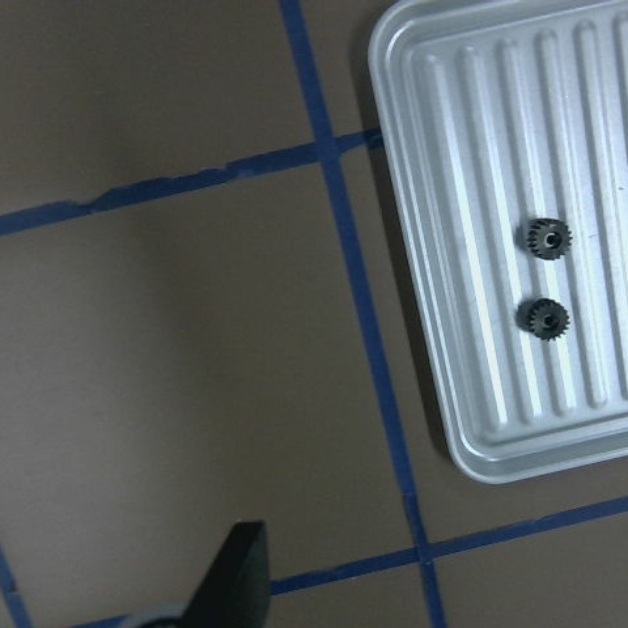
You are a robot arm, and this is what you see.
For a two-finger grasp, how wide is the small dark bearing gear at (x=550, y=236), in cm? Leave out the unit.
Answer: 2
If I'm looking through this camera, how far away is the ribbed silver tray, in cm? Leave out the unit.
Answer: 32
